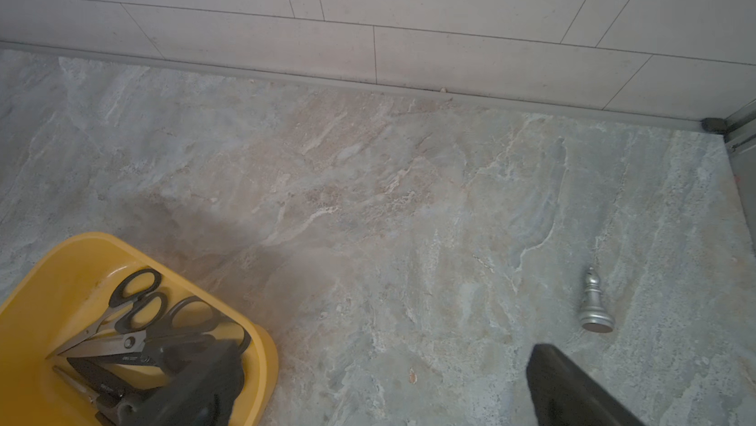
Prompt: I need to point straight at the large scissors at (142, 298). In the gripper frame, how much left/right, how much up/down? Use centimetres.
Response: left by 26.2, then down by 16.5

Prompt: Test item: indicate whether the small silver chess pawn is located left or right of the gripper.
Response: right

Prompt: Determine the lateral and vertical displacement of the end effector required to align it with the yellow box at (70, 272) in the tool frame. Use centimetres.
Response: left by 32.0, then down by 12.7

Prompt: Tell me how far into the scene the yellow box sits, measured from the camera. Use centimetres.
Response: 31.0

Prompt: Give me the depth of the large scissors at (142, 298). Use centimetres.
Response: 33.1

